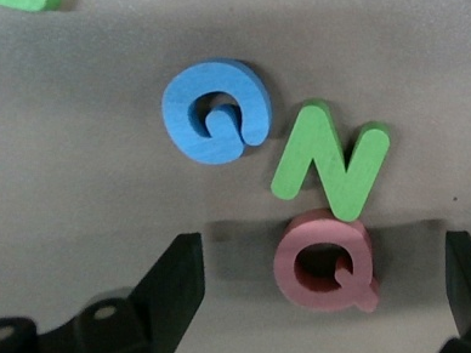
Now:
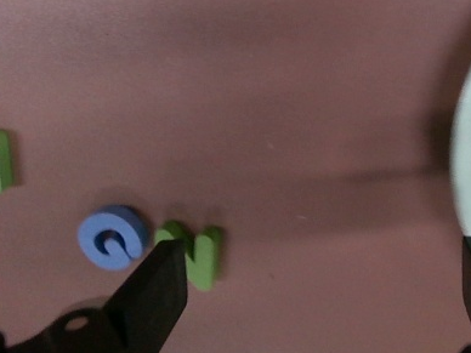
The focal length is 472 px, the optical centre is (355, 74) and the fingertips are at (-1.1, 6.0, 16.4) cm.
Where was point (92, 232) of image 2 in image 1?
[190, 93]
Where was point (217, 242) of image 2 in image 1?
[388, 139]
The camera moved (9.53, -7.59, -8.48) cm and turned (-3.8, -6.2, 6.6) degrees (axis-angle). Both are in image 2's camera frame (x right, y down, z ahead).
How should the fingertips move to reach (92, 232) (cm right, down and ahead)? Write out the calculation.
Match in image 1: (190, 93)
Lens distortion: small
Corrected for the turn = (190, 93) rotated by (3.8, 6.2, -6.6) degrees = (247, 77)
Disparity in x = 247 - 92 = 155 px
Pixels from centre = 247 - 355 = -108 px
Depth = (focal length * move right - pixels from centre * move ahead) / disparity = (472 * 9.53 - (-108) * (-8.48)) / 155 = (4498.16 - 915.84) / 155 = 3582.32 / 155 = 23.1 cm
Right of the camera = (x - centre x) * depth / focal length = (92 - 355) * 23.1 / 472 = -12.9 cm
Down from the camera = (y - centre y) * depth / focal length = (232 - 74) * 23.1 / 472 = 7.7 cm
From the fingertips = (right, down, depth) - fingertips = (-12.9, 7.7, 23.1) - (-1.1, 6.0, 16.4) = (-11.8, 1.7, 6.7) cm
Between the fingers? no
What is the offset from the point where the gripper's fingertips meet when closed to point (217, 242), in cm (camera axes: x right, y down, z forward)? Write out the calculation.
Match in image 1: (388, 139)
Lens distortion: small
Corrected for the turn = (388, 139) rotated by (3.8, 6.2, -6.6) degrees = (445, 101)
Disparity in x = 445 - 217 = 228 px
Pixels from centre = 445 - 355 = 90 px
Depth = (focal length * move right - pixels from centre * move ahead) / disparity = (472 * 9.53 - 90 * (-8.48)) / 228 = (4498.16 - (-763.2)) / 228 = 5261.36 / 228 = 23.1 cm
Right of the camera = (x - centre x) * depth / focal length = (217 - 355) * 23.1 / 472 = -6.8 cm
Down from the camera = (y - centre y) * depth / focal length = (242 - 74) * 23.1 / 472 = 8.2 cm
From the fingertips = (right, down, depth) - fingertips = (-6.8, 8.2, 23.1) - (-1.1, 6.0, 16.4) = (-5.7, 2.2, 6.7) cm
Between the fingers? no
